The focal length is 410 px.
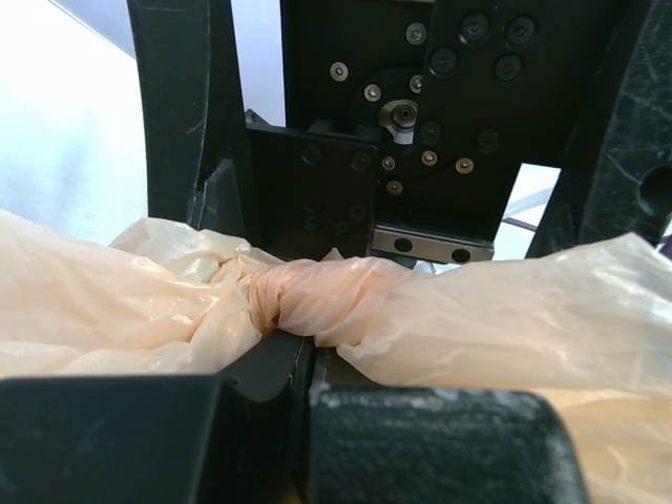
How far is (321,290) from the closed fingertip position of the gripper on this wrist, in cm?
5.4

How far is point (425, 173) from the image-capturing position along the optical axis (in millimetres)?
132

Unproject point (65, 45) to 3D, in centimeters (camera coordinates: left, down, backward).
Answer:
(24.0, -18.9, -36.6)

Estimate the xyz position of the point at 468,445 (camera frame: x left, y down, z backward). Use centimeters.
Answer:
(-1.0, 1.4, -3.0)

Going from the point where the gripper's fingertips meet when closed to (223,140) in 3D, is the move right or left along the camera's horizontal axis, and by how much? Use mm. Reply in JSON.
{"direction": "left", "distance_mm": 24}

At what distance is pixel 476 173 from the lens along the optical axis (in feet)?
0.418

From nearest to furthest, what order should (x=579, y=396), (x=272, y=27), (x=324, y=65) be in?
(x=579, y=396) < (x=324, y=65) < (x=272, y=27)

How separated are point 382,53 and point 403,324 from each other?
0.078 m

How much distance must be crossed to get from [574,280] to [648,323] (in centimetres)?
1.4

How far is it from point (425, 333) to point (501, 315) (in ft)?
0.051

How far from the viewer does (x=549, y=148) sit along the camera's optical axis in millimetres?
115

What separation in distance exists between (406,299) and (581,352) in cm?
3.4

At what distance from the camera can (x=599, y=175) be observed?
88 millimetres

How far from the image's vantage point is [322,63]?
4.84 inches

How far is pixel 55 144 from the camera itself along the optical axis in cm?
30.2

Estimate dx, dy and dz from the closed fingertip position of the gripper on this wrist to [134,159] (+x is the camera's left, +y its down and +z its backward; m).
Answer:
(0.171, -0.103, -0.213)

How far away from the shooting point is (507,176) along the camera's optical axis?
125 mm

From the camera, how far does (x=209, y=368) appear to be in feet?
0.294

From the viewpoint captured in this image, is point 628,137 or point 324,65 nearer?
point 628,137

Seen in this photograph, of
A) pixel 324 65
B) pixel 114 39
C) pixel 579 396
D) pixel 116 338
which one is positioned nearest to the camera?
pixel 579 396

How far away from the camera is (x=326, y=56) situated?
0.121 m

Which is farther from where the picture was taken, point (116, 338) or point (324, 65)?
point (324, 65)

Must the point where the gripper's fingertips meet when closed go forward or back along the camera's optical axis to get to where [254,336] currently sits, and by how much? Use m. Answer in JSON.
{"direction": "back", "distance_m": 0.049}

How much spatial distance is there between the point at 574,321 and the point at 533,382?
1.5 cm

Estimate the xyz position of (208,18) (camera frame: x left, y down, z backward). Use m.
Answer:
(0.029, -0.056, -0.096)

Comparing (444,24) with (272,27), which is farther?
(272,27)

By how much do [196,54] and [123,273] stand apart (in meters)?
0.056
